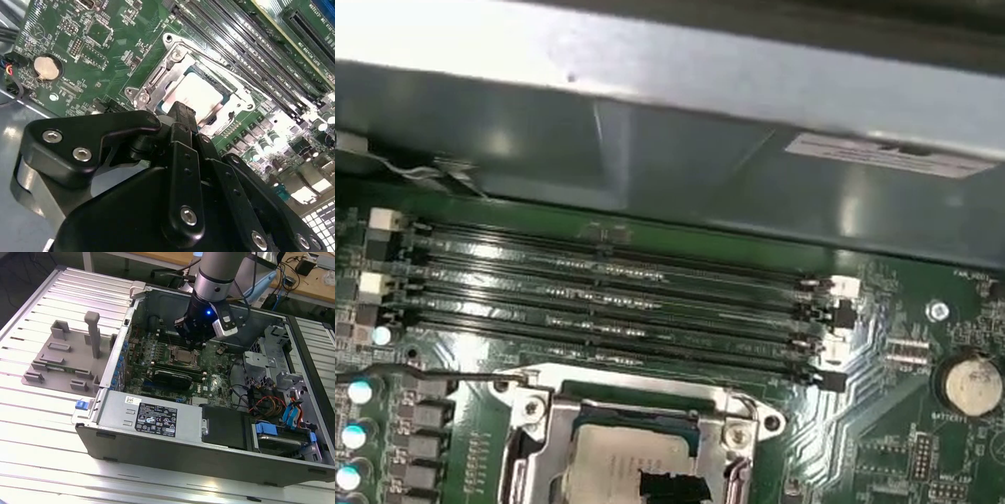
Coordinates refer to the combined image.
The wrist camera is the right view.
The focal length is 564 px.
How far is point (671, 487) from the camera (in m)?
0.149
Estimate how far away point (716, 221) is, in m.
0.176
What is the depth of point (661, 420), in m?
0.191
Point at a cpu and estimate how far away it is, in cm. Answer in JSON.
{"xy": [612, 464], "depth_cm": 18.8}
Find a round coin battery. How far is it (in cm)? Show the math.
Location: (972, 386)
Edge pixels: (954, 355), (984, 415)
Size in the image = sqrt((984 - 954)^2 + (415 - 355)^2) = 67 px
Real size: about 2.3 cm
Distance from the camera = focal length * real size / size in the image = 564 * 2.3 / 67 = 19.4 cm
